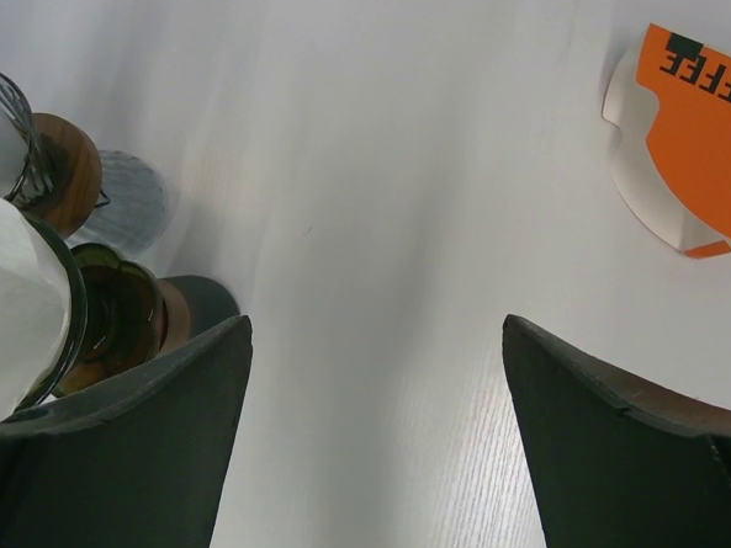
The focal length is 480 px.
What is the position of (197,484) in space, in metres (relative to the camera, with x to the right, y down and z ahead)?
(-0.037, 0.047, 0.107)

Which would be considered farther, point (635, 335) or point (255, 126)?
point (255, 126)

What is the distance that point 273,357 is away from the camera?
41.3 cm

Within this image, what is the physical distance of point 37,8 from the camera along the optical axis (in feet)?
1.65

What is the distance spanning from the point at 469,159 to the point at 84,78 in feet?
1.27

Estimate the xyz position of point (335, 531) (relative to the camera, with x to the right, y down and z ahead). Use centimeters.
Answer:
(-2.4, 20.7, 38.7)

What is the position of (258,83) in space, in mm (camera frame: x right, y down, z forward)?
(-100, -179, 451)

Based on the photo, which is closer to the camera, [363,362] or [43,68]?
[363,362]

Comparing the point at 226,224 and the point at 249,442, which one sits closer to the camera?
the point at 249,442

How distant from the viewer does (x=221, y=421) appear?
12.2 centimetres

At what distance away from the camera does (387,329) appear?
40.1 cm

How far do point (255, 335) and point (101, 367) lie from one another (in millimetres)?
145

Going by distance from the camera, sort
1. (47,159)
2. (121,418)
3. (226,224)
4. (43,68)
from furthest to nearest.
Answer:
1. (43,68)
2. (226,224)
3. (47,159)
4. (121,418)

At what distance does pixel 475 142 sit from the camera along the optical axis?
411 millimetres

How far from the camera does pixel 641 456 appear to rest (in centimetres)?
7.0

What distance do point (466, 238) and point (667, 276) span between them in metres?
0.16

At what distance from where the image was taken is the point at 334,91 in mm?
438

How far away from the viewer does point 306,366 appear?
40.8 centimetres

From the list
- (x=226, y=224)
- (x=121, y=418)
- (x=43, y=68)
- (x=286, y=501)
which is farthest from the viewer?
(x=43, y=68)

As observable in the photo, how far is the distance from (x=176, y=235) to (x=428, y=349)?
0.25 meters

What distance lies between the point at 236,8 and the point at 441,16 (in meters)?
0.20

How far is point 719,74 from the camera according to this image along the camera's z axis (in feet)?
1.10

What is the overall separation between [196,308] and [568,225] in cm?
30.3
